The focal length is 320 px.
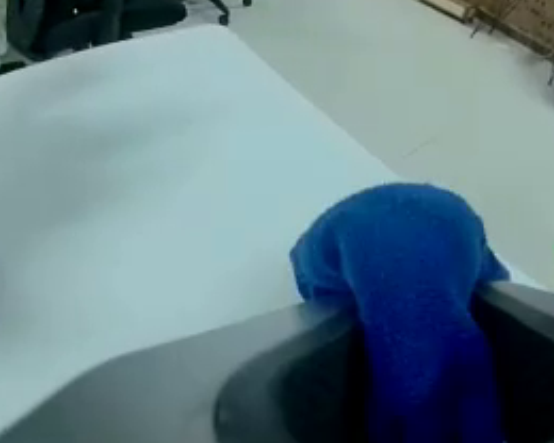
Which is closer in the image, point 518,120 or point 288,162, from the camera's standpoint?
point 288,162

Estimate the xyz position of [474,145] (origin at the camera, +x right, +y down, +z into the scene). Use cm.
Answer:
(94.2, -33.7, 134.1)

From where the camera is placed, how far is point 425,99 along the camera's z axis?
1.539 metres

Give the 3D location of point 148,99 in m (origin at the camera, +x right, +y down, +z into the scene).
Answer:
(-0.101, -0.085, 0.245)

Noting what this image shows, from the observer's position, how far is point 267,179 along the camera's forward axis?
20.6cm

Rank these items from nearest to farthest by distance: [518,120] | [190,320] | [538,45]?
[190,320] → [518,120] → [538,45]

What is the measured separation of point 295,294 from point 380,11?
2.769 meters

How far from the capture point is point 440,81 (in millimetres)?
1644

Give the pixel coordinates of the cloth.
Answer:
[410, 361]

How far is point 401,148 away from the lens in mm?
1317

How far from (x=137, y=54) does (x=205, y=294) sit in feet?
0.740

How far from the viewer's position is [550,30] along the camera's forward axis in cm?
192.2

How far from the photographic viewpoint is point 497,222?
1.105 metres

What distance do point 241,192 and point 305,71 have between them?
1601 millimetres

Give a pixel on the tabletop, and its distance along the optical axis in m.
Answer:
[139,156], 0.212 m

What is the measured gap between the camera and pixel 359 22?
2018 mm

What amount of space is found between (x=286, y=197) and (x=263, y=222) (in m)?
0.022

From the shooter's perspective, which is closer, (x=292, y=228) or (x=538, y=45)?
(x=292, y=228)

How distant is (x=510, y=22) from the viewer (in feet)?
7.259
